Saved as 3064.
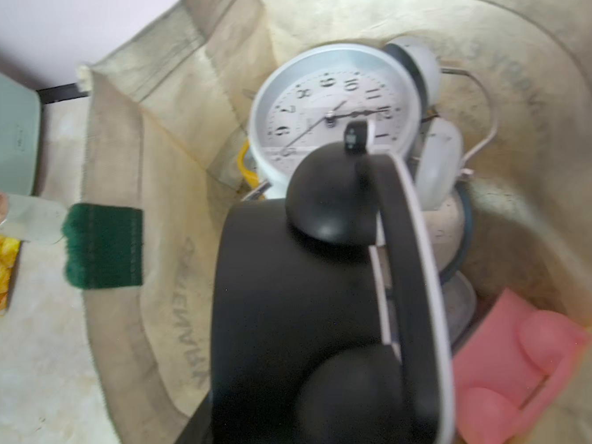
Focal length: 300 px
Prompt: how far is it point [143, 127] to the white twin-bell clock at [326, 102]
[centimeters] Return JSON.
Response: {"answer_cm": 12.1}

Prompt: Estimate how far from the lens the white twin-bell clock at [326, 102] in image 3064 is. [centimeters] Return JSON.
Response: {"answer_cm": 19.0}

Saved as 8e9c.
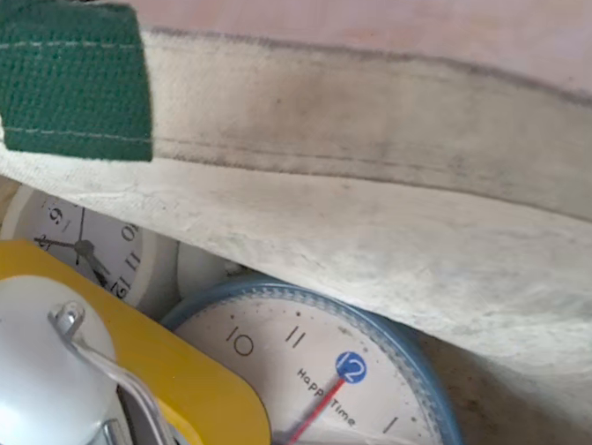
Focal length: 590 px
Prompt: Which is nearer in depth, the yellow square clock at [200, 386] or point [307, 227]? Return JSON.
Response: {"answer": "point [307, 227]"}

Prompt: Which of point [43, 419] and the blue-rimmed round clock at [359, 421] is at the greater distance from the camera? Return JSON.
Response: {"answer": "blue-rimmed round clock at [359, 421]"}

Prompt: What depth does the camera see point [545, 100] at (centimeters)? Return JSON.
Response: {"answer_cm": 12.2}

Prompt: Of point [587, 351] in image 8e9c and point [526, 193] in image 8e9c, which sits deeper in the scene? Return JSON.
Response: {"answer": "point [587, 351] in image 8e9c"}

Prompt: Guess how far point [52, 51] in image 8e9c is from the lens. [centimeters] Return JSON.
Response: {"answer_cm": 11.7}

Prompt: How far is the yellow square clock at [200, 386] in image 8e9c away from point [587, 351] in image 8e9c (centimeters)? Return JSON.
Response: {"answer_cm": 11.2}

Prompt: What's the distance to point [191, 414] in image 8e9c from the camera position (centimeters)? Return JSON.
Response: {"answer_cm": 19.9}

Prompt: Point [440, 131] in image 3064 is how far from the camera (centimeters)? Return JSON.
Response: {"answer_cm": 16.5}

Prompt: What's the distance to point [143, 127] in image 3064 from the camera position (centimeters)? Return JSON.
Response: {"answer_cm": 19.8}

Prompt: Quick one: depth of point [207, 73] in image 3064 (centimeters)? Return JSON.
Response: {"answer_cm": 20.7}

